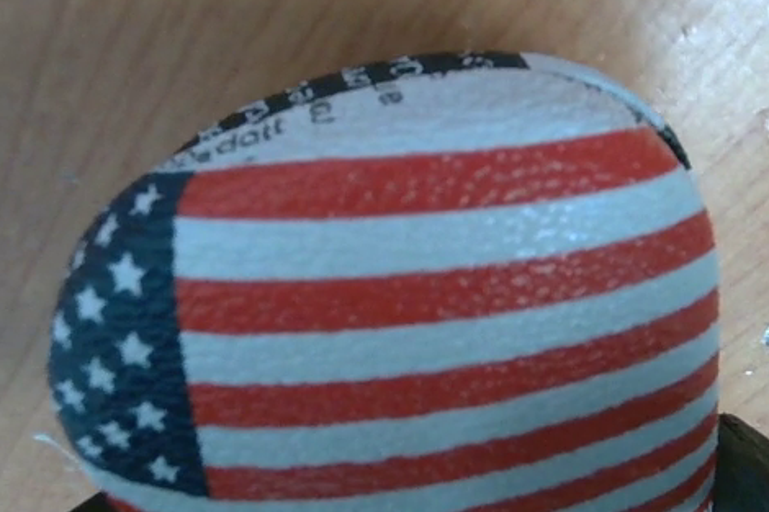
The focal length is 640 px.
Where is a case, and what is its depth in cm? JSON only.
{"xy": [436, 316], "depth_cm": 5.7}
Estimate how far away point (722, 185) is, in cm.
8.9
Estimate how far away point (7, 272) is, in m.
0.09
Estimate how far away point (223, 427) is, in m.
0.06
